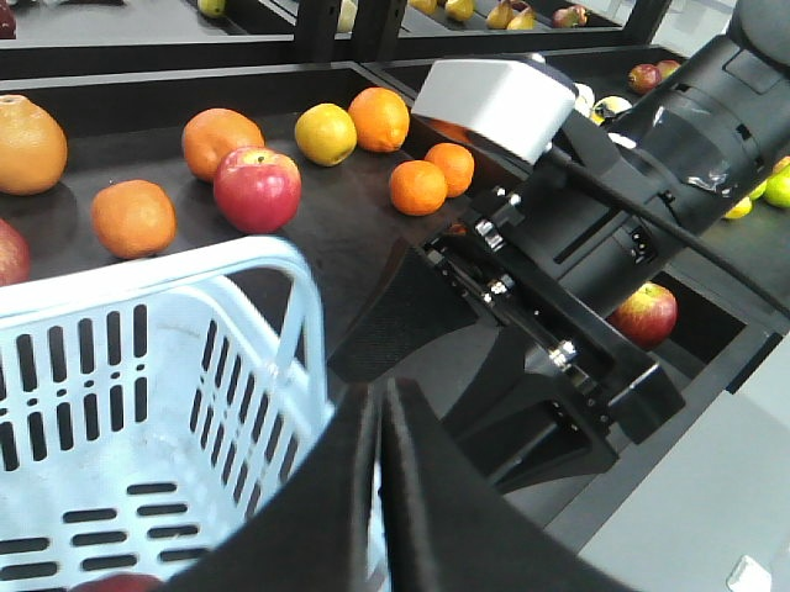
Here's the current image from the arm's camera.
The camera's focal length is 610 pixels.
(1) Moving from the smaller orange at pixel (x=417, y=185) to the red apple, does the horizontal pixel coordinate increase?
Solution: no
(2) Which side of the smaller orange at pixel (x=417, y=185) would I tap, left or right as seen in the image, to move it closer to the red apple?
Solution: right
